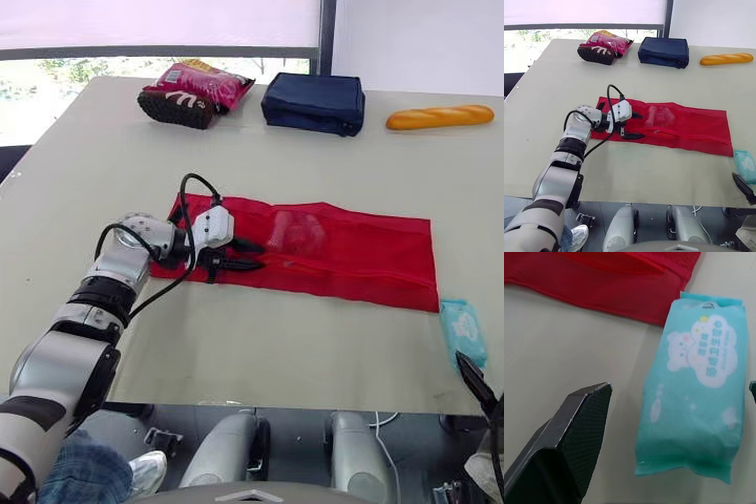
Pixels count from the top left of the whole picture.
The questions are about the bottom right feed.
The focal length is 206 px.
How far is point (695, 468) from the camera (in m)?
0.09
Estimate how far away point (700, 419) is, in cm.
8.7
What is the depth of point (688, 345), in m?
0.11
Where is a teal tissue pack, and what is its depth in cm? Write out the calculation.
Pixel: (700, 388)
Edge pixels: (645, 381), (744, 395)
Apparent span = √((744 − 645)² + (395 − 381)²) = 100 px
Physical span ≈ 4.8 cm
Depth = focal length × physical span / apparent span = 206 × 4.8 / 100 = 9.9 cm
